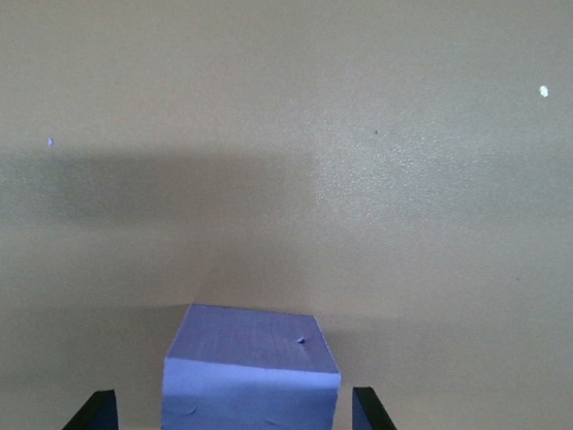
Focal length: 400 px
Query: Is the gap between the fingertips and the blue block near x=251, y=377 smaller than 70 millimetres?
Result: Yes.
